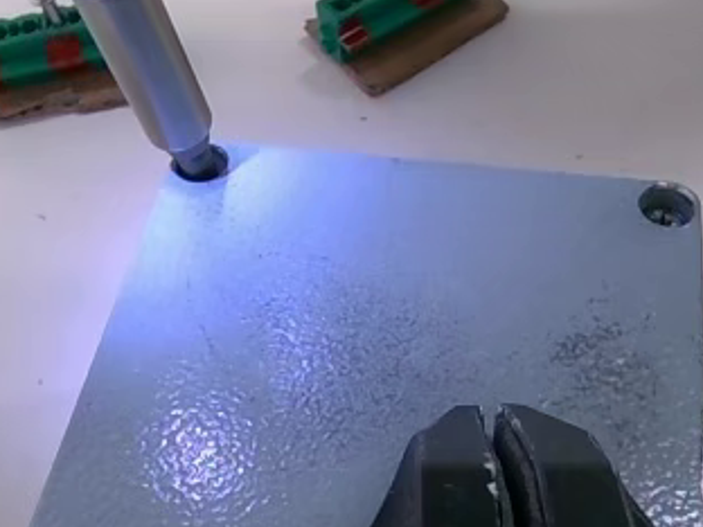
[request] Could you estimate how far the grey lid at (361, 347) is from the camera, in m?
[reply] It's roughly 0.112 m from the lens.
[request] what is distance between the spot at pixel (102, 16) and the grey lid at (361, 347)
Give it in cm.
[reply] I'd say 5.1 cm.
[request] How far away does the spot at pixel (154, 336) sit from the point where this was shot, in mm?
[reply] The depth is 115 mm.
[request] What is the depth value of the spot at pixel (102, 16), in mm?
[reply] 112 mm from the camera.
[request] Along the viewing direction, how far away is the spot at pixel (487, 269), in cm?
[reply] Somewhere near 11.9 cm.
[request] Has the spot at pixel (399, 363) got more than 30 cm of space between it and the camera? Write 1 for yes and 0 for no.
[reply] 0
